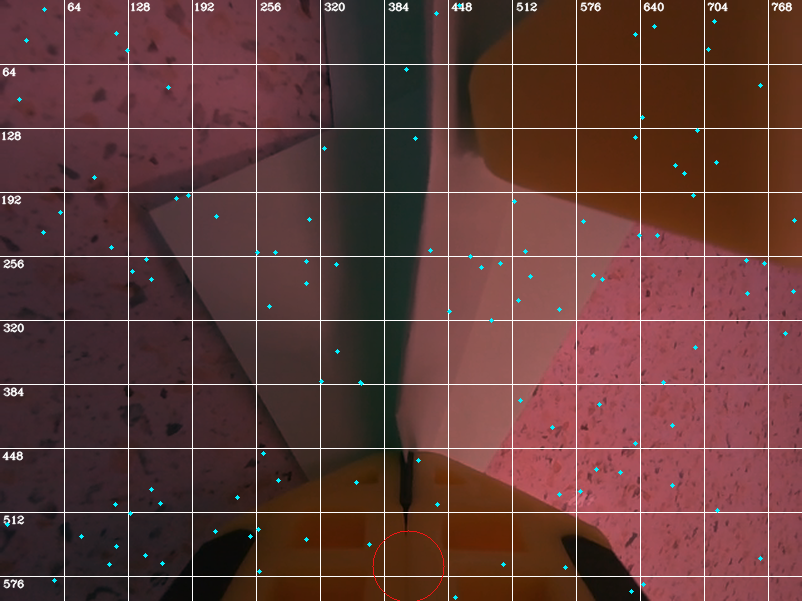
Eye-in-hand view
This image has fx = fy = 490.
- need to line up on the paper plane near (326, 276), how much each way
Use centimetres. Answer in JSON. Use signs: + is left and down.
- {"left_cm": 1.4, "down_cm": -3.9}
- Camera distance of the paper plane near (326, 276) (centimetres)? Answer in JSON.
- {"result_cm": 8.3}
